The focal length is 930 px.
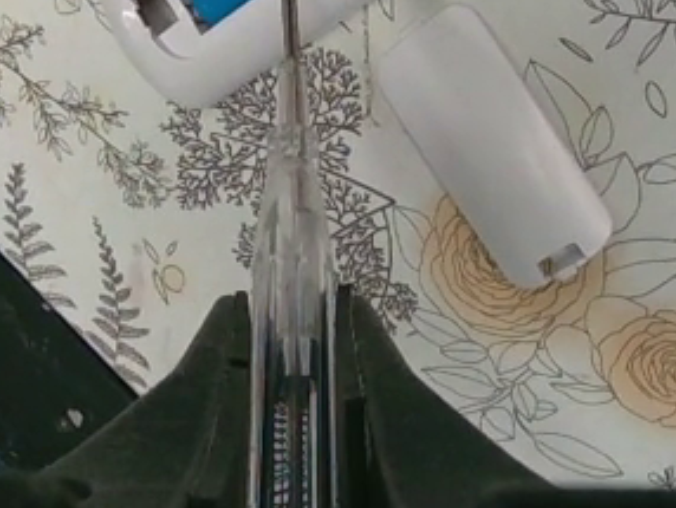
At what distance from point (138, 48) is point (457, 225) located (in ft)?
0.27

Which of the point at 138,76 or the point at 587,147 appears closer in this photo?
the point at 587,147

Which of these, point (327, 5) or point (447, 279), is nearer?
point (327, 5)

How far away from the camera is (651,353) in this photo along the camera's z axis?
0.671 feet

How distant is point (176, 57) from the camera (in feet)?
0.67

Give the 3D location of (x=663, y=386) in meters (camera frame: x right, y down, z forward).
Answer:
(0.071, 0.029, 0.206)

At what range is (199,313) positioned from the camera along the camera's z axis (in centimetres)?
24.9

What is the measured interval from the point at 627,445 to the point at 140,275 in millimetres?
130

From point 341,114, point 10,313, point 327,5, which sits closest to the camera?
point 327,5

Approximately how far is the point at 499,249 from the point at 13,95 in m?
0.14

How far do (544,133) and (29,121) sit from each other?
0.14 m

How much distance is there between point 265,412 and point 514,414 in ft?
0.37

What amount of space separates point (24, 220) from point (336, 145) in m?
0.10

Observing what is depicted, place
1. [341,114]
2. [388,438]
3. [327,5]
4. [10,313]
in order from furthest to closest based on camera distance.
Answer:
[10,313] → [341,114] → [327,5] → [388,438]

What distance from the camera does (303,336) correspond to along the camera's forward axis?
0.431 feet

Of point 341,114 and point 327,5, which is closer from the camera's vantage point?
point 327,5

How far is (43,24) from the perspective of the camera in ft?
0.79

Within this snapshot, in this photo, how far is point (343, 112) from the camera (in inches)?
8.44

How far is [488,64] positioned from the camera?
0.20m

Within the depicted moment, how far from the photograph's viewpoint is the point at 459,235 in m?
0.21

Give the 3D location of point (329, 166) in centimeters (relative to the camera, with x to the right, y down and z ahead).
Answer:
(-0.2, -2.1, 22.0)

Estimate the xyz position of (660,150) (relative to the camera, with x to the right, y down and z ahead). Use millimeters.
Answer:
(66, -21, 190)

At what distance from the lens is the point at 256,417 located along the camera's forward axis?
122 mm
